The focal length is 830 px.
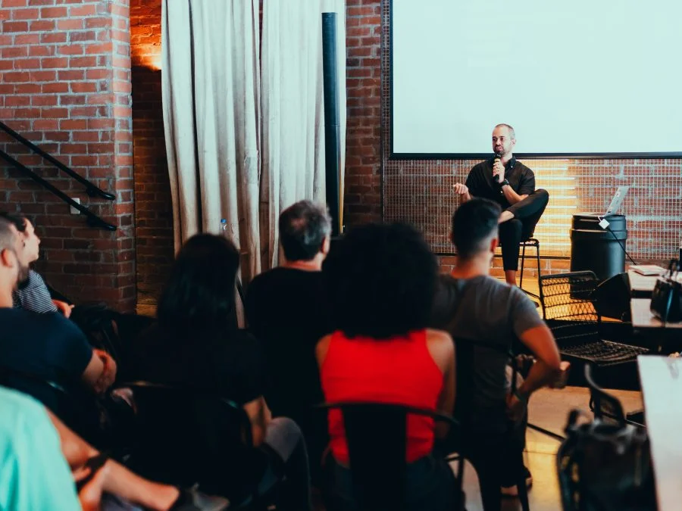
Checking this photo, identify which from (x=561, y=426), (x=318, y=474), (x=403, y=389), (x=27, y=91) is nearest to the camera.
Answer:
(x=403, y=389)

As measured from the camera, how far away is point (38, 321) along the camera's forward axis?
2193 mm

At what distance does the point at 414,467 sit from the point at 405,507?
106 mm

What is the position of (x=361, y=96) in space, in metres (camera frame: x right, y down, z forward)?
(0.17, -1.31, 6.83)

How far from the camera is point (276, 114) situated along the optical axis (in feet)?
15.0

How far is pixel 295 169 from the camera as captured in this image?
193 inches

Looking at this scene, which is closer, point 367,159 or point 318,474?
point 318,474

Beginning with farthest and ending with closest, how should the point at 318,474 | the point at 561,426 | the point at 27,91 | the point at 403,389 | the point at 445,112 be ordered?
1. the point at 445,112
2. the point at 27,91
3. the point at 561,426
4. the point at 318,474
5. the point at 403,389

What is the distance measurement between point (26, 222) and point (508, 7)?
4644 millimetres

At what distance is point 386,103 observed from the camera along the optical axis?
6830 mm

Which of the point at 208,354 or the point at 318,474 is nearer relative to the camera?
the point at 208,354

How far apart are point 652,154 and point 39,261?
4.50m

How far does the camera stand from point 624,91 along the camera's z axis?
6.35 metres

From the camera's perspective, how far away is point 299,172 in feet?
16.3

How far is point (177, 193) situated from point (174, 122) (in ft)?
1.25

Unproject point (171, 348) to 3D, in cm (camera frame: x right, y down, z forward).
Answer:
(-43, 24, 211)

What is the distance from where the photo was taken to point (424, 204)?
6857mm

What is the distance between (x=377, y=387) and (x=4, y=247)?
116cm

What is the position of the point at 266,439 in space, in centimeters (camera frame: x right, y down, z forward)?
(-19, 47, 213)

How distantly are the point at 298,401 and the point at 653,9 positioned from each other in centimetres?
497

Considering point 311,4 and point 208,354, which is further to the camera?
point 311,4

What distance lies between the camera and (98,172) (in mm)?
4733

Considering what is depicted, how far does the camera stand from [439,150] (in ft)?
22.2
